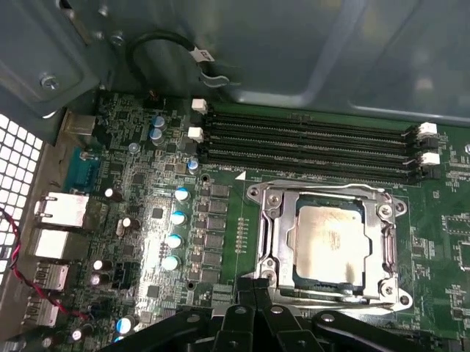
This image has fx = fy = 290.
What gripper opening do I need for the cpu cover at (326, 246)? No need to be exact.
Maybe 5 cm.

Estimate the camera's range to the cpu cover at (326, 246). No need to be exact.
I'd say 17 cm.

